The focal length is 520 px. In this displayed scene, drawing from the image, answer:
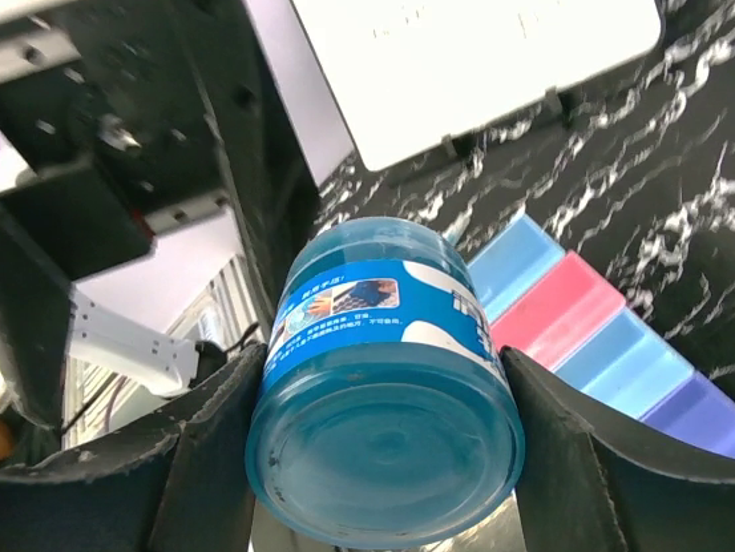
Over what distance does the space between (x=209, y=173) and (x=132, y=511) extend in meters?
0.194

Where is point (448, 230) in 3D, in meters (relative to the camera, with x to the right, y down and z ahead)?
(0.105, -0.058, 0.669)

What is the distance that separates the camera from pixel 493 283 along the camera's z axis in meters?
0.554

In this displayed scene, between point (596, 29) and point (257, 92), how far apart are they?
0.529 metres

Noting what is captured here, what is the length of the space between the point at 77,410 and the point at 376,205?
84.8 cm

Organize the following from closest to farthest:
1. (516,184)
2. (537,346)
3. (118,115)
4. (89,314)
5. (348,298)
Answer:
(348,298), (118,115), (537,346), (89,314), (516,184)

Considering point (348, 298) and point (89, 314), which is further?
point (89, 314)

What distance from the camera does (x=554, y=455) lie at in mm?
94

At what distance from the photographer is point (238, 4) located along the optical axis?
0.572 feet

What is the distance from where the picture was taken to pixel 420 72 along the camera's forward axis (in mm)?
687

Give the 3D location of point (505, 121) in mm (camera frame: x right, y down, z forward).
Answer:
(183, -203, 681)

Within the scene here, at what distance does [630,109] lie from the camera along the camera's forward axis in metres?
0.567

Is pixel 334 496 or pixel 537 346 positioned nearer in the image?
pixel 334 496

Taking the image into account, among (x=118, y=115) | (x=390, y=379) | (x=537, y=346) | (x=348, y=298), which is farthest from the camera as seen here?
(x=537, y=346)

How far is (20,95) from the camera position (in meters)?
0.202

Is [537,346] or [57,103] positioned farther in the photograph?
[537,346]

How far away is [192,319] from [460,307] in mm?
933

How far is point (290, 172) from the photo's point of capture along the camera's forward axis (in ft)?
0.701

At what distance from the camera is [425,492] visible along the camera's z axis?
0.118 metres

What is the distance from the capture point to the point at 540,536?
10.4 cm

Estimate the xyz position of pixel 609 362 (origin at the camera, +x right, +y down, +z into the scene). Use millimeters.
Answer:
(212, 75, 441)

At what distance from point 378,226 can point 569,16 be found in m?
0.552

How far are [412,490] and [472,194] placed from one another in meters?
0.583
